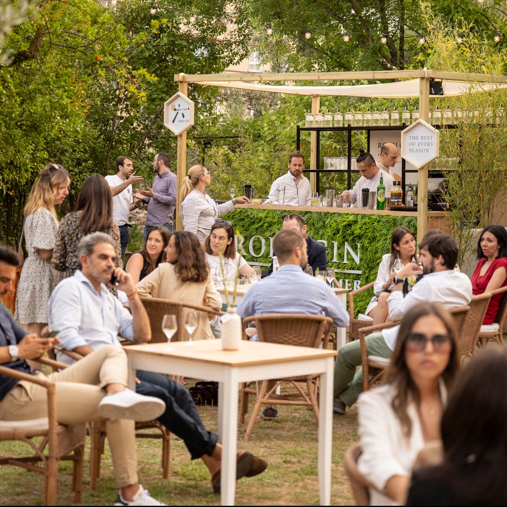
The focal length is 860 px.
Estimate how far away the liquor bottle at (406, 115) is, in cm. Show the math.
Endpoints: (406, 107), (406, 125)
True size ≈ 27.4 cm
Size in the image = 125 − 107 = 18 px
Distance = focal length × true size / size in the image = 860 × 27.4 / 18 = 1309.1 cm
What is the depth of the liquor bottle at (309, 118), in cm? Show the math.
Endpoints: (309, 112), (309, 127)
True size ≈ 23.0 cm
Size in the image = 127 − 112 = 15 px
Distance = focal length × true size / size in the image = 860 × 23.0 / 15 = 1318.7 cm
